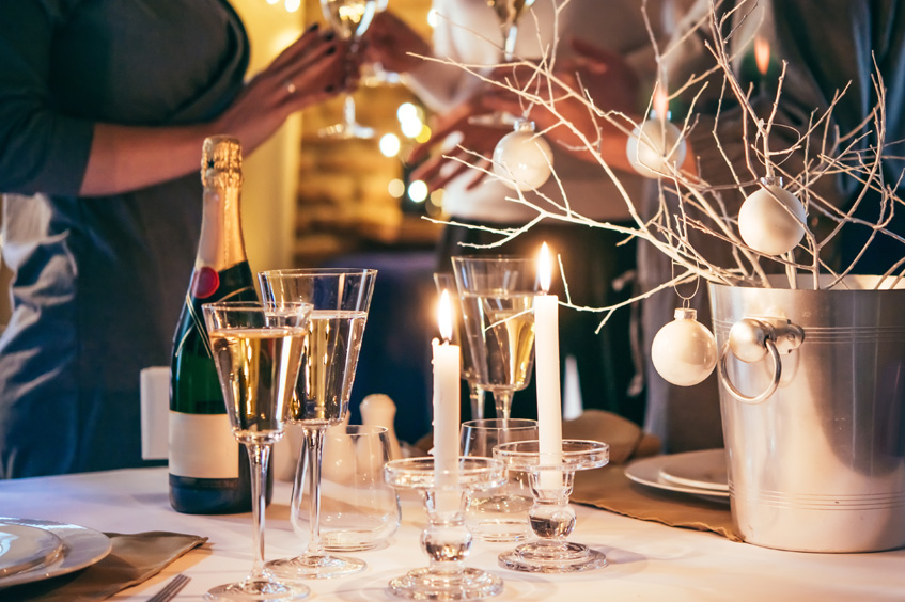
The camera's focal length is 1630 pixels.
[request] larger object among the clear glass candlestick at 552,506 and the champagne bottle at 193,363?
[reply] the champagne bottle
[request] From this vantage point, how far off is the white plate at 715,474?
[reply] 138.0 cm
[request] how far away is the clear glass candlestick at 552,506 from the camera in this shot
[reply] 116.7 cm
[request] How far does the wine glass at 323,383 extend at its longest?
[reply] 22.5 cm
